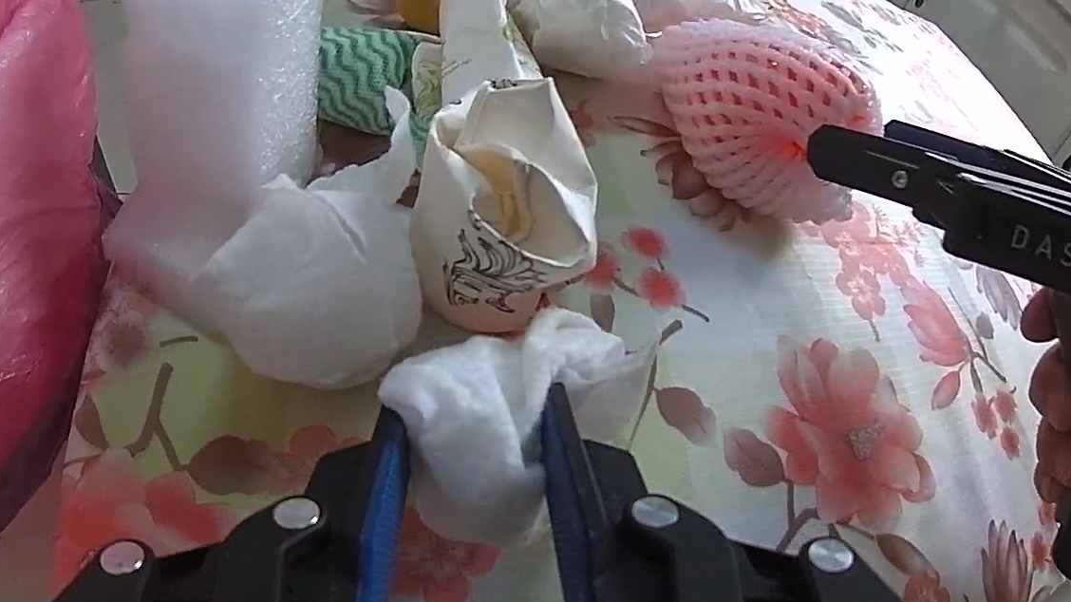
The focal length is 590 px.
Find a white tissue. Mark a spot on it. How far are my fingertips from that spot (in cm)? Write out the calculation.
Where the fingertips would meet: at (474, 413), depth: about 13.1 cm
White tissue: at (313, 292), depth: about 11.8 cm
Ahead = object depth - fingertip depth = 11.8 - 13.1 = -1.3 cm
Right of the fingertips: about -3.3 cm
Down from the fingertips: about -2.8 cm
Total distance = sqrt(ahead^2 + right^2 + down^2) = sqrt((-1.3)^2 + (-3.3)^2 + (-2.8)^2) = 4.5 cm
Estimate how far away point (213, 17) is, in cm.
12.7
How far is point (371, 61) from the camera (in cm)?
19.4
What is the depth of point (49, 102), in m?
0.13
